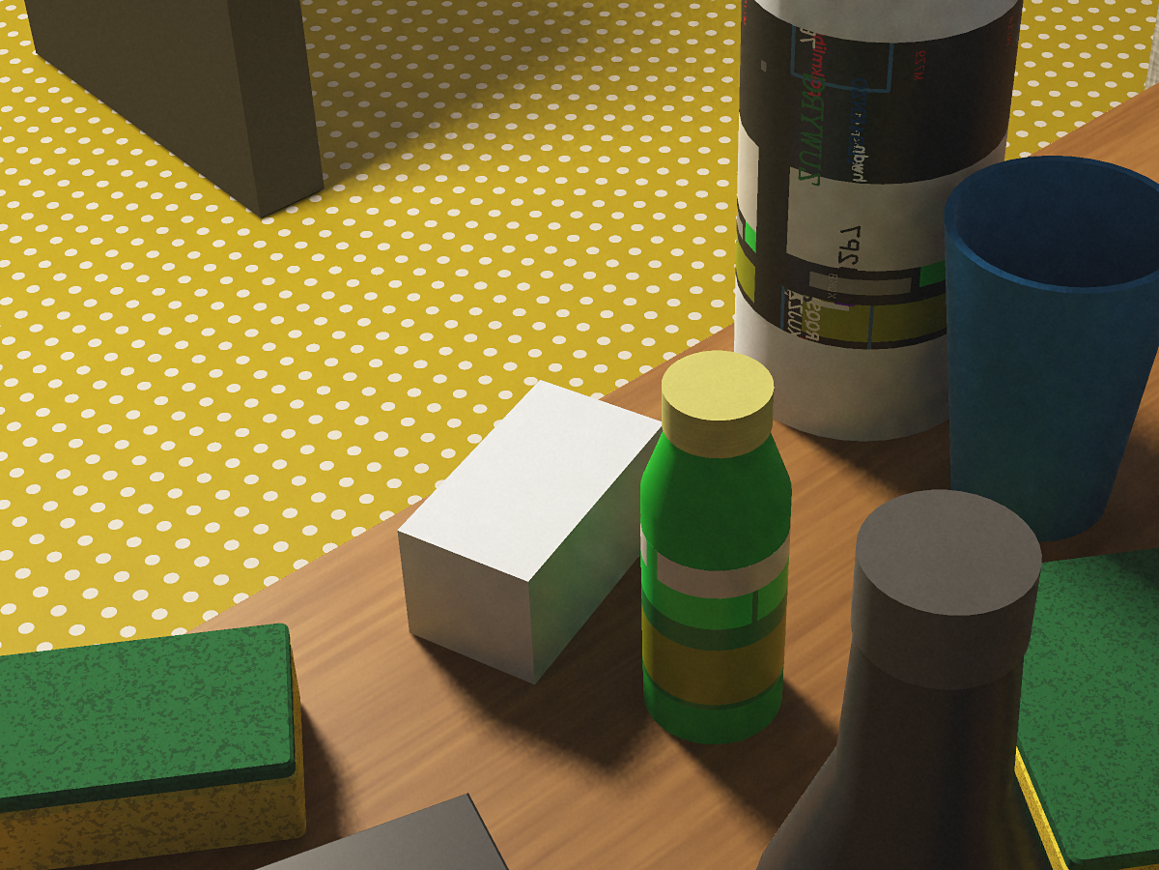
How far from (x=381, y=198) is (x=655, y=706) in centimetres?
146.5

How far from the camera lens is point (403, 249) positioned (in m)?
1.96

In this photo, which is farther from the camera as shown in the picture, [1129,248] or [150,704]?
[1129,248]

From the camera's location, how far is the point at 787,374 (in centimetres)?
71.0

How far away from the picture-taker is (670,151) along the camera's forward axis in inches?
81.91

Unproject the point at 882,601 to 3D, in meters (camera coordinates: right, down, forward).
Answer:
(0.049, 0.027, 0.332)

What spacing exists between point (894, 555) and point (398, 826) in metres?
0.24

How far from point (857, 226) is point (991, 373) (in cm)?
6.6

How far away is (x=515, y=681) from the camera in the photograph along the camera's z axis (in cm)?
63.5

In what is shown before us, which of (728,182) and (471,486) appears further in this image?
(728,182)

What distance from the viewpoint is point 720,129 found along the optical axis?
6.923 feet

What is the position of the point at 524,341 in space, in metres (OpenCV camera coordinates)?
(-0.049, -0.083, 1.846)

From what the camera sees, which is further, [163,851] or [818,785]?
[163,851]

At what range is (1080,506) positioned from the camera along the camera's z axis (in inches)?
26.21

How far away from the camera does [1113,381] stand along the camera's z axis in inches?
24.66

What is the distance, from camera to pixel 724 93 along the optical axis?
7.099 feet

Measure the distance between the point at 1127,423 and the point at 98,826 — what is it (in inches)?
13.15
